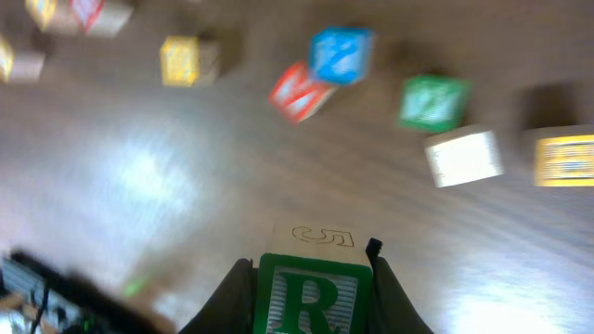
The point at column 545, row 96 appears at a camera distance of 19.3 cm.
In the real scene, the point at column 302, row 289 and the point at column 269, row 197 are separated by 22.1 cm, point to point.
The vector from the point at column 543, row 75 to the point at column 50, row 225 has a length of 58.4 cm.
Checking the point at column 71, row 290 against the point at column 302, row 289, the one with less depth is the point at column 302, row 289.
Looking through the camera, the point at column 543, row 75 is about 19.1 cm away.
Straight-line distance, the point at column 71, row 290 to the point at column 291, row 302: 52.6 cm.
